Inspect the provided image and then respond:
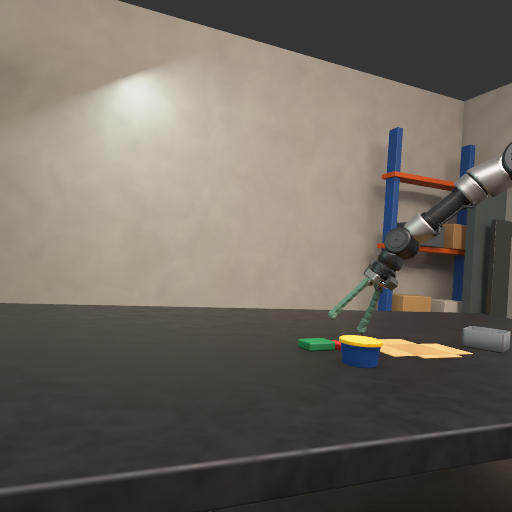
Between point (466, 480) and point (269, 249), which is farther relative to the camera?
point (269, 249)

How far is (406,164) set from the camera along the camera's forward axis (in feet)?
15.032

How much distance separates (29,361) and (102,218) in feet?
8.899

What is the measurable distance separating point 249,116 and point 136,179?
47.87 inches

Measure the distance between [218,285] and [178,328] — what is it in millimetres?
2433

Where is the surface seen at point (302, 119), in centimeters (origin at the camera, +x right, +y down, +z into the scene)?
(45.9, -134.8, 407.2)

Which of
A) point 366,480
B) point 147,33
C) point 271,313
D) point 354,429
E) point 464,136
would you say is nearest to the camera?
point 366,480

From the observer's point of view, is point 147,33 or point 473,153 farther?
point 473,153

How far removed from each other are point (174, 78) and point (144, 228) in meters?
1.333

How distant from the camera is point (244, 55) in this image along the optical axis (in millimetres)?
3828

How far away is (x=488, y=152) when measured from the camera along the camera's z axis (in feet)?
14.950

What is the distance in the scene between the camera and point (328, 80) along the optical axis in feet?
13.714

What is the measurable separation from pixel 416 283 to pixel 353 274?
86.5cm

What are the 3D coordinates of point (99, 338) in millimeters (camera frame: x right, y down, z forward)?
(-417, 220, 1098)

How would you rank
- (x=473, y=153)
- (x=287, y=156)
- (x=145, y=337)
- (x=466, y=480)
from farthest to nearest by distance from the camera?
1. (x=473, y=153)
2. (x=287, y=156)
3. (x=466, y=480)
4. (x=145, y=337)

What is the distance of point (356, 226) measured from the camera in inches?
170.72

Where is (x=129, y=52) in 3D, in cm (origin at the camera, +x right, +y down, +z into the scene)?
(-105.5, -169.7, 343.7)

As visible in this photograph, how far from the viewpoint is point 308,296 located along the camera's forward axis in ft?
13.537

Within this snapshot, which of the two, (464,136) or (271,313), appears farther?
(464,136)

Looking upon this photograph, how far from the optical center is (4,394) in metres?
0.642

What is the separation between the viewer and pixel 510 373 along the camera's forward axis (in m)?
1.018

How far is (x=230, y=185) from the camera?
3.794 m

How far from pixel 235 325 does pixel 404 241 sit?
67.7 cm
